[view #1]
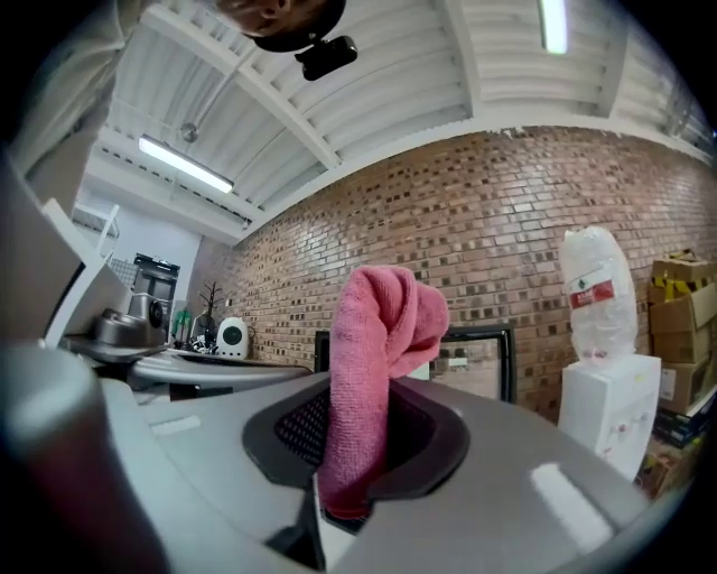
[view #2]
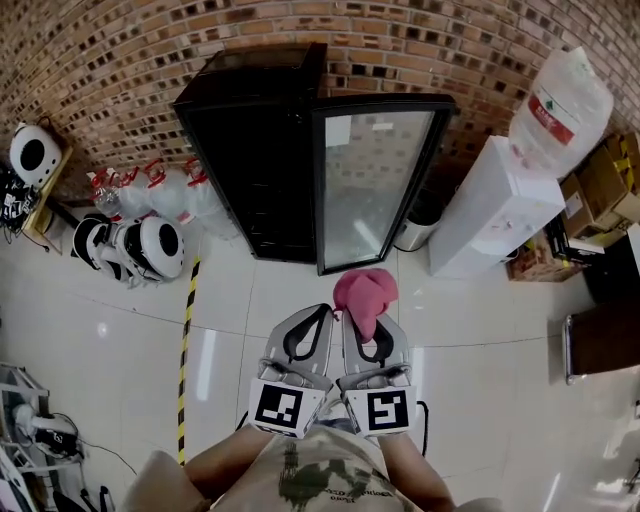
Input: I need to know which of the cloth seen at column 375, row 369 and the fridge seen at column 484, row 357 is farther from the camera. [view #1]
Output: the fridge
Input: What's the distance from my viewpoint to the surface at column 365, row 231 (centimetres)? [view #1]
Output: 115.7 centimeters
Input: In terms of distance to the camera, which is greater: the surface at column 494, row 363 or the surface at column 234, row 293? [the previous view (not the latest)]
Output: the surface at column 234, row 293
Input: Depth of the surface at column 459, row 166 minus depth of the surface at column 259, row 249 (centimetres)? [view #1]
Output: -105.4 centimeters
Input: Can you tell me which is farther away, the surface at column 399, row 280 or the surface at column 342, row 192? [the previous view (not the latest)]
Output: the surface at column 342, row 192
